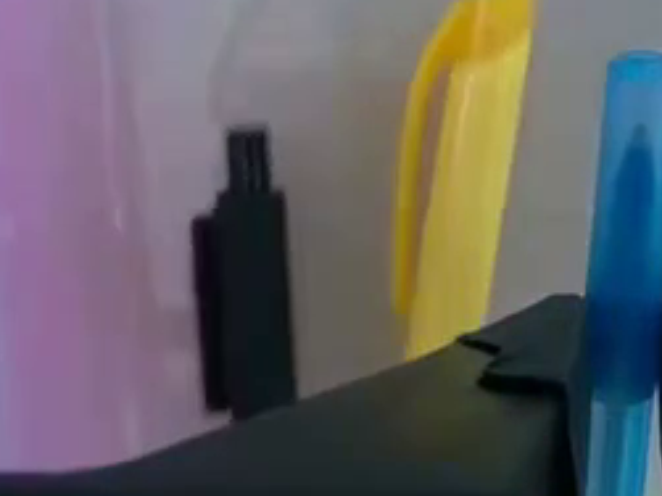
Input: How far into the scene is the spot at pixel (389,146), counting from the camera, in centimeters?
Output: About 13.2 cm from the camera.
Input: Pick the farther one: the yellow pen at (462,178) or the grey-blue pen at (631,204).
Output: That would be the yellow pen.
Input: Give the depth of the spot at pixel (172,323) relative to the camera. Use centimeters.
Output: 13.3 cm from the camera.
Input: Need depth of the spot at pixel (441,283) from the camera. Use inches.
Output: Roughly 4.6 in.
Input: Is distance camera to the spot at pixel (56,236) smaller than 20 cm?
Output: Yes
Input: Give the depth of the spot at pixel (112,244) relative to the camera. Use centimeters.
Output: Looks like 13.2 cm.
